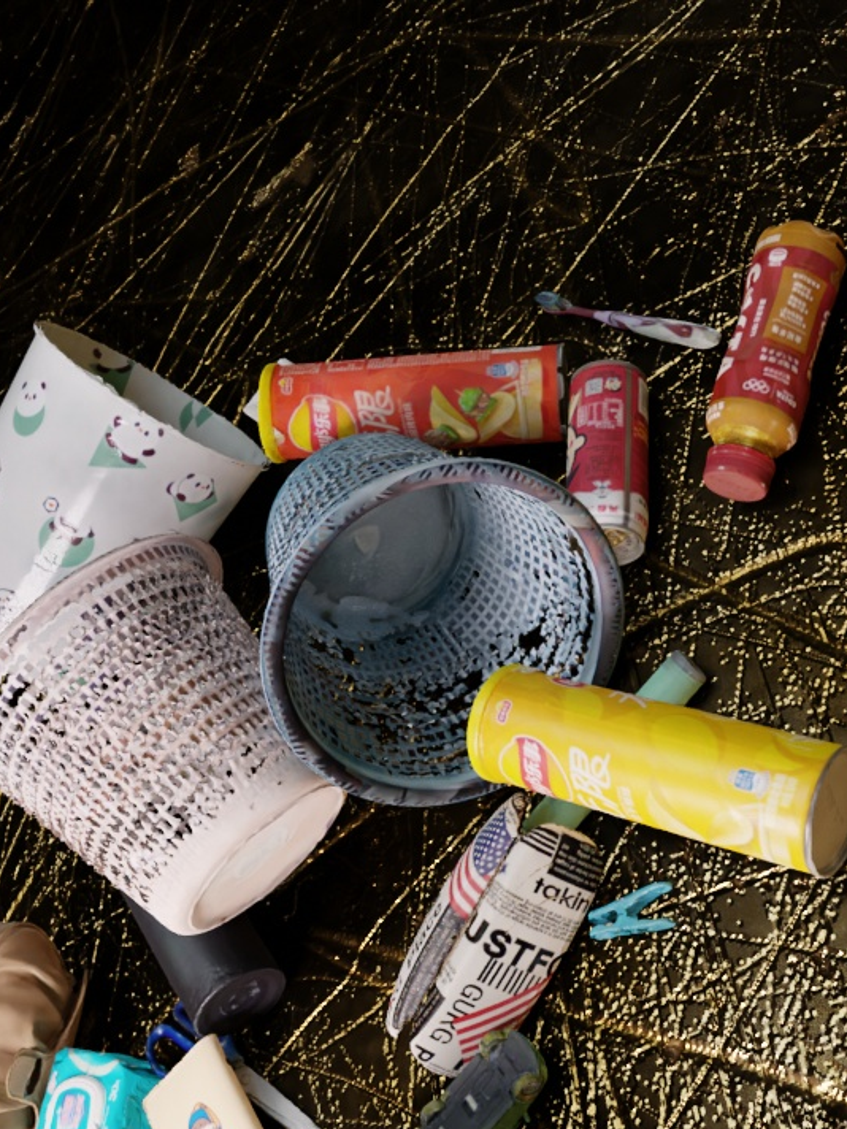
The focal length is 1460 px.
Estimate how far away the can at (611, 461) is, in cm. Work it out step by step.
Edge pixels: (617, 360), (617, 562)
True span across the view ≈ 13.4 cm
Span in the image = 562 - 360 = 202 px
Depth = focal length · true span / span in the image = 1460 · 13.4 / 202 = 96.9 cm
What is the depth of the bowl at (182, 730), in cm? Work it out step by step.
Edge pixels: (180, 651), (180, 792)
True span across the view ≈ 11.2 cm
Span in the image = 792 - 651 = 141 px
Depth = focal length · true span / span in the image = 1460 · 11.2 / 141 = 116.0 cm
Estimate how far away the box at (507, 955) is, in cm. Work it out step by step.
Edge pixels: (559, 824), (421, 1063)
True span across the view ≈ 16.2 cm
Span in the image = √((559 - 421)² + (1063 - 824)²) = 276 px
Depth = focal length · true span / span in the image = 1460 · 16.2 / 276 = 85.7 cm
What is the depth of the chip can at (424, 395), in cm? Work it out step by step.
Edge pixels: (246, 411), (563, 389)
True span across the view ≈ 22.5 cm
Span in the image = √((563 - 246)² + (411 - 389)²) = 318 px
Depth = focal length · true span / span in the image = 1460 · 22.5 / 318 = 103.3 cm
